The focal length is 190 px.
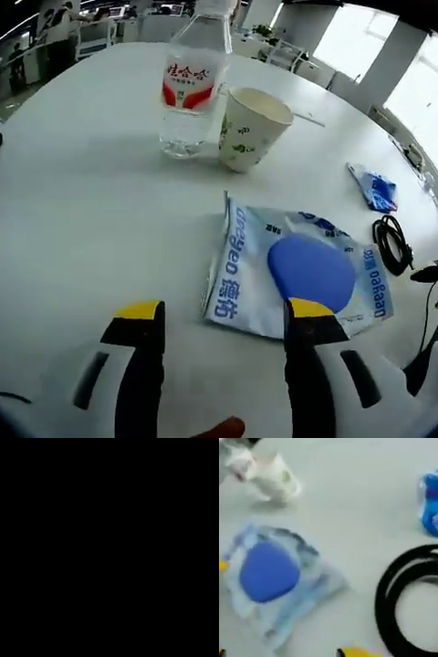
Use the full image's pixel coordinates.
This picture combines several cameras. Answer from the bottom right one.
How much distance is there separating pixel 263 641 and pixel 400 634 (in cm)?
14.7

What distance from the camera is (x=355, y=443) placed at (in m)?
0.357

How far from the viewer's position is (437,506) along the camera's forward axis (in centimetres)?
18.6

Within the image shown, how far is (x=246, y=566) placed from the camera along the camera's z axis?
0.860 ft

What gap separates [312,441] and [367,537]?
0.369 metres

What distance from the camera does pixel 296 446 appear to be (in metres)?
0.489

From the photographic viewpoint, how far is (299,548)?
9.65 inches

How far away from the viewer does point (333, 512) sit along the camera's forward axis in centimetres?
26.6

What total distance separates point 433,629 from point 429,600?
25 millimetres

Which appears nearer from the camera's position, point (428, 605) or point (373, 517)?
point (428, 605)

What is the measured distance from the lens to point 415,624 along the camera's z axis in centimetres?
14.5

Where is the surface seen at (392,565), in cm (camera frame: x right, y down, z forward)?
(6.0, 1.6, 17.3)

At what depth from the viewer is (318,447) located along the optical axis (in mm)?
420

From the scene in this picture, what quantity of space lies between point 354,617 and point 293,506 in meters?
0.214

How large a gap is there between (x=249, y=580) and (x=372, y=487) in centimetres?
21.5

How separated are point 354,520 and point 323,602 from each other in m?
0.107

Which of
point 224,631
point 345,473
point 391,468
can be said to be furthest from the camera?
point 345,473

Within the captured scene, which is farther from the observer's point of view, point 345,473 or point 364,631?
point 345,473

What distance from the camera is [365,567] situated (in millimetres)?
198

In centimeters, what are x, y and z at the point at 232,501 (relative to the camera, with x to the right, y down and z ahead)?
(-25.4, -13.1, 47.2)

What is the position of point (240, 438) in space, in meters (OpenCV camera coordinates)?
(-1.877, -2.656, 3.737)

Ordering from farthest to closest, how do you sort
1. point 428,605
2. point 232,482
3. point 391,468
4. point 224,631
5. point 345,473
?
point 232,482 > point 345,473 > point 391,468 > point 224,631 > point 428,605
